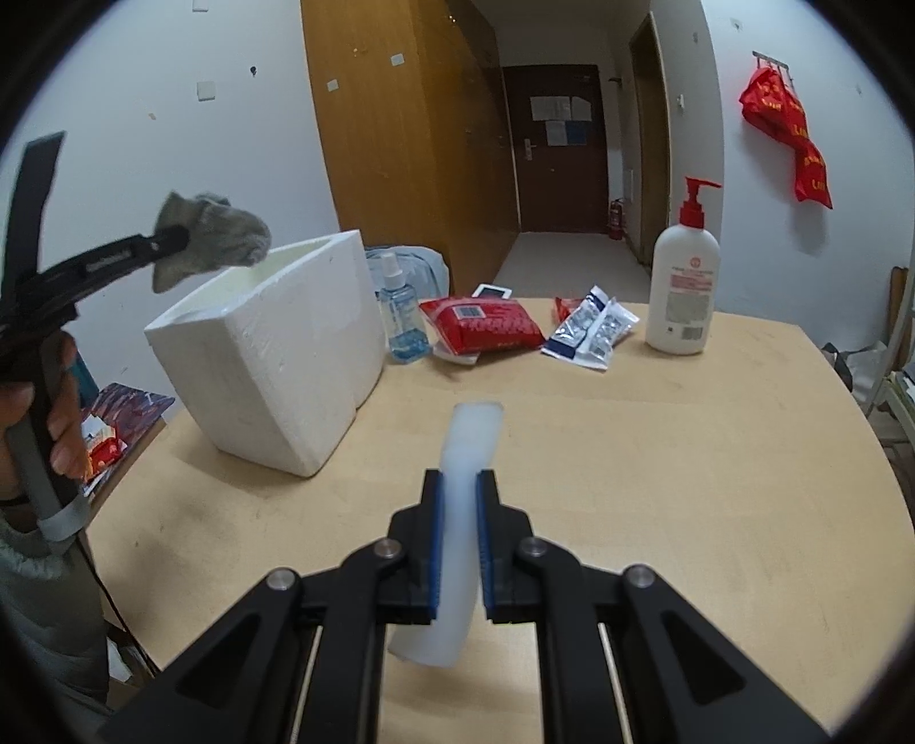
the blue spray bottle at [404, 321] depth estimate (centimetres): 38.2
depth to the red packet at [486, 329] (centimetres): 35.4
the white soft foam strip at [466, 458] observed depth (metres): 0.119
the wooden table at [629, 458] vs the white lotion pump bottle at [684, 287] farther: white lotion pump bottle
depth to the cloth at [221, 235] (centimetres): 19.5
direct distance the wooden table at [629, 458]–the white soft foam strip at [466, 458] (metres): 0.189
